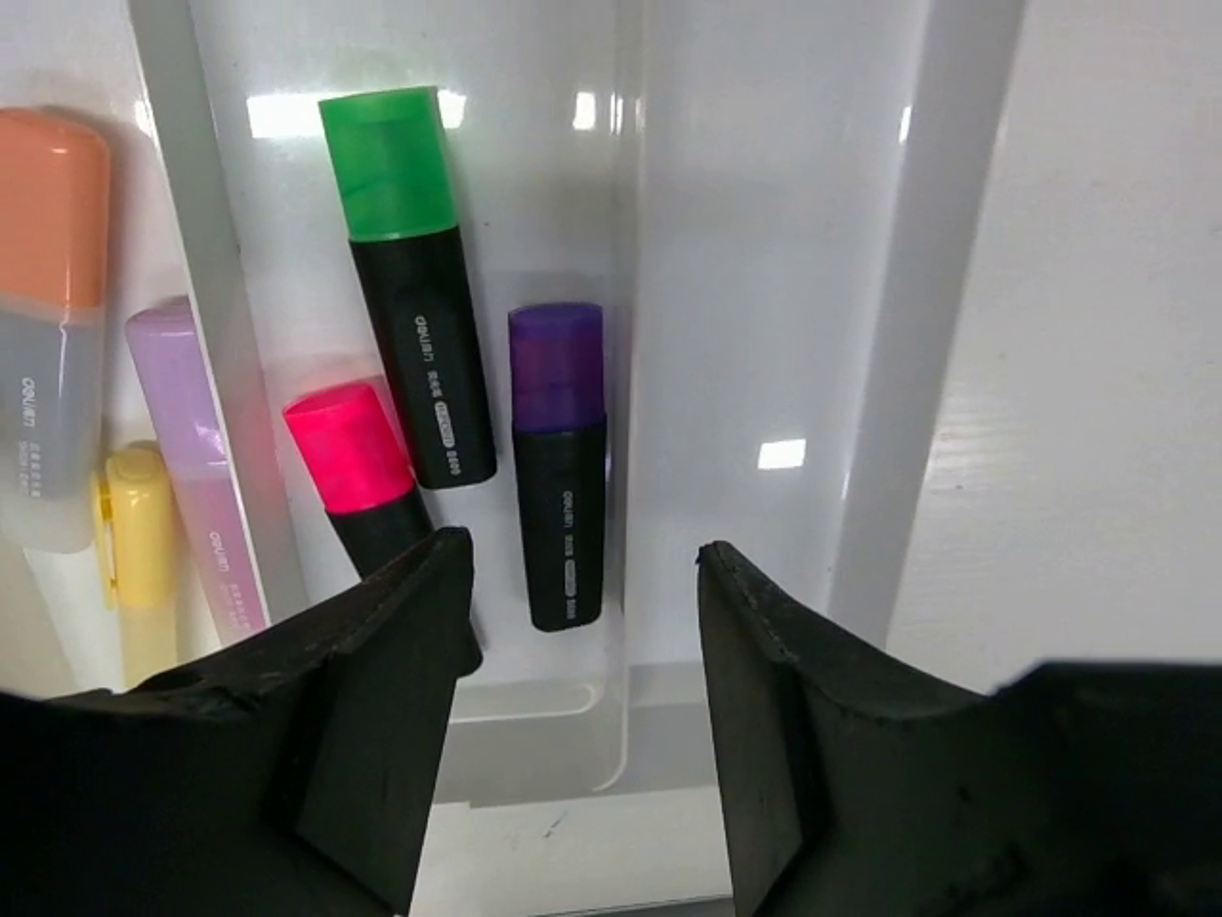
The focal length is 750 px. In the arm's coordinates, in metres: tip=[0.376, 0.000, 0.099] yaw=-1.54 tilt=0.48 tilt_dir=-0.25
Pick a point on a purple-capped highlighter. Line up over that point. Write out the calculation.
Purple-capped highlighter: pixel (558, 459)
Where the gripper would land: (557, 430)
Error right in the image ≈ 0.000 m
Error up in the image ≈ -0.009 m
Image right, in the arm's axes = (cos(yaw), sin(yaw)) = (cos(-1.54), sin(-1.54)) = (0.031, -1.000)
Image up, in the arm's axes = (-sin(yaw), cos(yaw)) = (1.000, 0.031)
Move = error right × image right + error up × image up = 0.000 × (0.031, -1.000) + (-0.009) × (1.000, 0.031) = (-0.009, 0.000) m
New position = tip + move = (0.376, 0.000) + (-0.009, 0.000) = (0.367, 0.000) m
Length of the move = √((-0.009)² + 0.000²) = 0.009 m
Lined up already (within 0.02 m)? 0.009 < 0.02, so yes
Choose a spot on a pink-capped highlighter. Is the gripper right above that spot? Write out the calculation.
Pink-capped highlighter: pixel (354, 459)
Where the gripper would land: (557, 430)
Error right in the image ≈ -0.056 m
Error up in the image ≈ -0.007 m
Image right, in the arm's axes = (cos(yaw), sin(yaw)) = (cos(-1.54), sin(-1.54)) = (0.031, -1.000)
Image up, in the arm's axes = (-sin(yaw), cos(yaw)) = (1.000, 0.031)
Move = error right × image right + error up × image up = -0.056 × (0.031, -1.000) + (-0.007) × (1.000, 0.031) = (-0.009, 0.056) m
New position = tip + move = (0.376, 0.000) + (-0.009, 0.056) = (0.367, 0.056) m
Length of the move = √((-0.009)² + 0.056²) = 0.057 m
Lined up (within 0.02 m)? 0.057 ≥ 0.02, so no
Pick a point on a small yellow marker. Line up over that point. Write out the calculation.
Small yellow marker: pixel (134, 535)
Where the gripper would land: (557, 430)
Error right in the image ≈ -0.117 m
Error up in the image ≈ -0.025 m
Image right, in the arm's axes = (cos(yaw), sin(yaw)) = (cos(-1.54), sin(-1.54)) = (0.031, -1.000)
Image up, in the arm's axes = (-sin(yaw), cos(yaw)) = (1.000, 0.031)
Move = error right × image right + error up × image up = -0.117 × (0.031, -1.000) + (-0.025) × (1.000, 0.031) = (-0.029, 0.116) m
New position = tip + move = (0.376, 0.000) + (-0.029, 0.116) = (0.347, 0.116) m
Length of the move = √((-0.029)² + 0.116²) = 0.120 m
Lined up already (within 0.02 m)? 0.120 ≥ 0.02, so no
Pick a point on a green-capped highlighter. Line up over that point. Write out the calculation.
Green-capped highlighter: pixel (405, 287)
Where the gripper would land: (557, 430)
Error right in the image ≈ -0.037 m
Error up in the image ≈ 0.040 m
Image right, in the arm's axes = (cos(yaw), sin(yaw)) = (cos(-1.54), sin(-1.54)) = (0.031, -1.000)
Image up, in the arm's axes = (-sin(yaw), cos(yaw)) = (1.000, 0.031)
Move = error right × image right + error up × image up = -0.037 × (0.031, -1.000) + 0.040 × (1.000, 0.031) = (0.039, 0.038) m
New position = tip + move = (0.376, 0.000) + (0.039, 0.038) = (0.415, 0.038) m
Length of the move = √(0.039² + 0.038²) = 0.054 m
Lined up already (within 0.02 m)? 0.054 ≥ 0.02, so no
